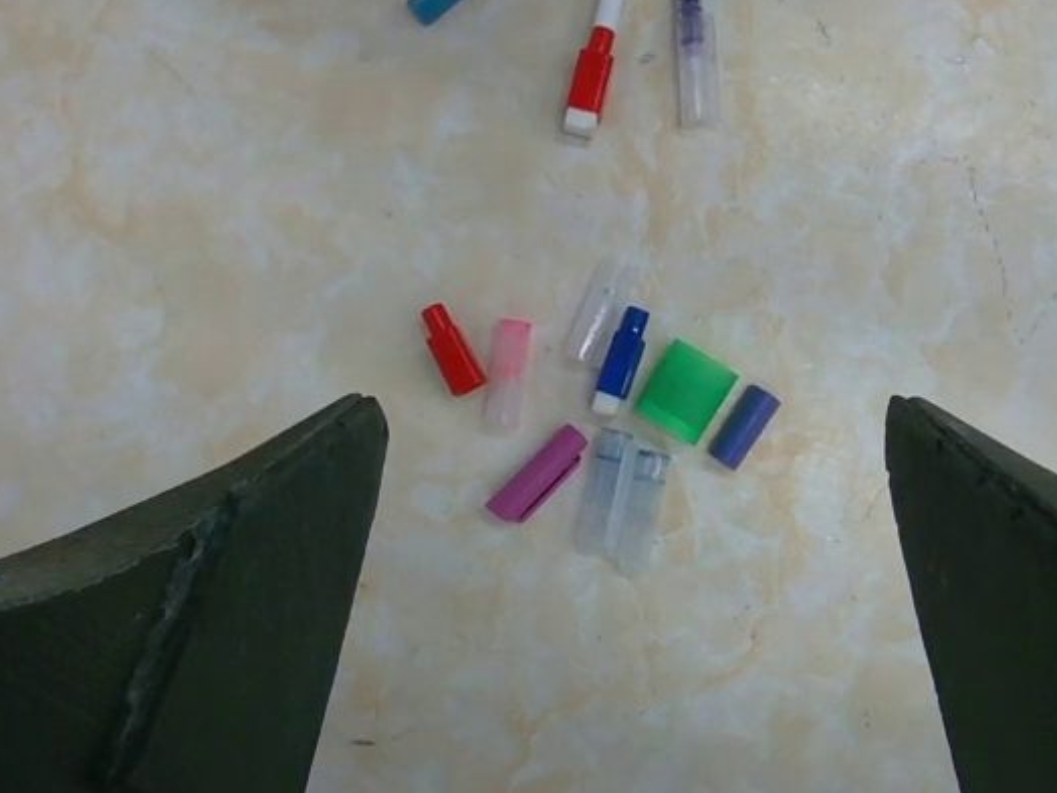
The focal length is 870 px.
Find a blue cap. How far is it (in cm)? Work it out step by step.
Location: (757, 404)
Edges: (720, 460), (766, 392)
Size in the image = sqrt((766 - 720)^2 + (460 - 392)^2) = 82 px
Actual size ≈ 2.9 cm
Distance = focal length * actual size / size in the image = 870 * 2.9 / 82 = 30.8 cm
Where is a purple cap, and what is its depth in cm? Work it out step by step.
Location: (513, 505)
Edges: (500, 518), (581, 436)
Size in the image = sqrt((581 - 500)^2 + (518 - 436)^2) = 115 px
Actual size ≈ 4.0 cm
Distance = focal length * actual size / size in the image = 870 * 4.0 / 115 = 30.3 cm
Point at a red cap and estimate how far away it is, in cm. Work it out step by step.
Location: (458, 368)
Edges: (429, 307), (471, 390)
Size in the image = sqrt((471 - 429)^2 + (390 - 307)^2) = 93 px
Actual size ≈ 3.4 cm
Distance = focal length * actual size / size in the image = 870 * 3.4 / 93 = 31.8 cm
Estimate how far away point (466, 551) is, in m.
0.318
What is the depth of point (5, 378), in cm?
32.8
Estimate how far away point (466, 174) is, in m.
0.332
